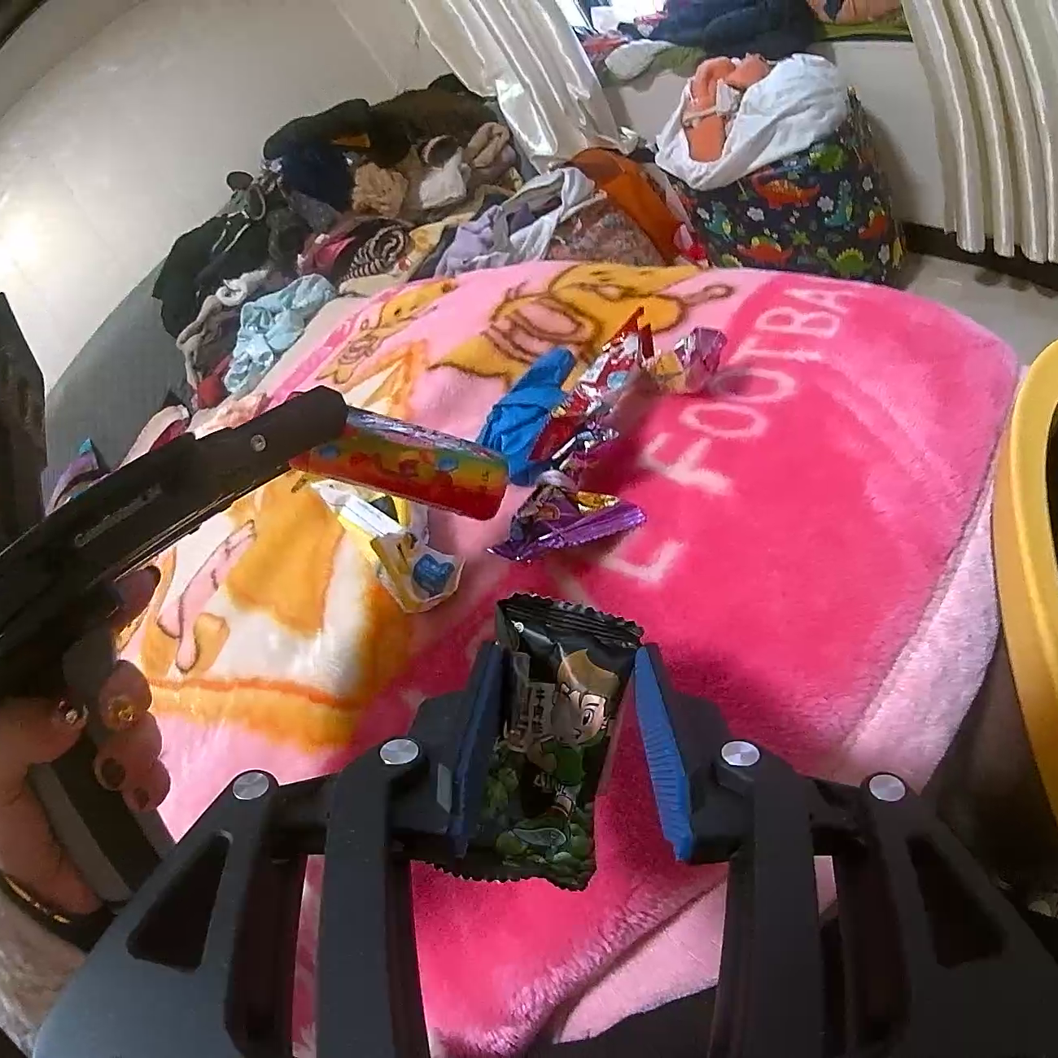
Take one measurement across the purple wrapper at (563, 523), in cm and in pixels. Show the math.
Actual span ≈ 2.7 cm
Endpoints: (551, 483), (571, 546)
Span in pixels = √((571 − 551)² + (546 − 483)²) = 66 px
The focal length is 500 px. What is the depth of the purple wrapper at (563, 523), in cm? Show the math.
Distance = focal length × actual span ÷ span in pixels = 500 × 2.7 ÷ 66 = 20.5 cm
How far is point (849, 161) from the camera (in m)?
0.668
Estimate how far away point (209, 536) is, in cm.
45.9
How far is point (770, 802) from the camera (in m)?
0.065
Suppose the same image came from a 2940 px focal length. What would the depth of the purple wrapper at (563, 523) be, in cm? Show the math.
Distance = focal length × actual span ÷ span in pixels = 2940 × 2.7 ÷ 66 = 120.3 cm
